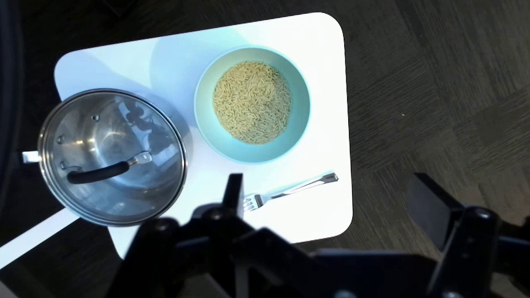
<question>350 millimeters wide hole, the steel pot pass or not
A) No
B) Yes</question>
<answer>B</answer>
<question>Could you check which is nearer to the camera, the silver fork or the blue bowl?
A) the silver fork
B) the blue bowl</question>
<answer>B</answer>
<question>Checking: how far is the steel pot @ (113, 199) from the silver fork @ (300, 188)?
A) 192 millimeters
B) 269 millimeters
C) 97 millimeters
D) 136 millimeters</question>
<answer>B</answer>
